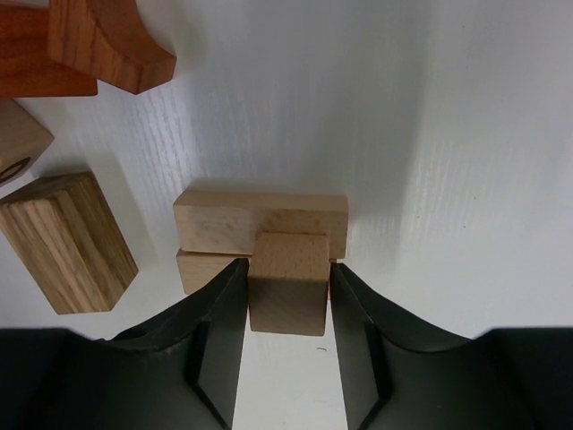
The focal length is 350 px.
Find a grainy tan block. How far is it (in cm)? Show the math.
Position in the image: (67, 242)
Endpoints: (35, 180), (101, 311)
Span in the image = √((101 − 35)² + (311 − 180)²) = 147 px
Physical span ≈ 6.6 cm
Distance from the camera = focal length × physical span / span in the image = 350 × 6.6 / 147 = 15.7 cm
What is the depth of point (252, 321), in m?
0.140
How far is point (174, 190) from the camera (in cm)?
16.2
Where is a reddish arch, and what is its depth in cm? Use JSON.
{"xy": [107, 40], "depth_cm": 10.5}
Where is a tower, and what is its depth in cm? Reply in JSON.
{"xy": [260, 219], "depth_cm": 15.1}
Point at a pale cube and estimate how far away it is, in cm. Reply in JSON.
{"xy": [288, 300], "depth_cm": 13.4}
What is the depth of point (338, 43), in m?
0.126
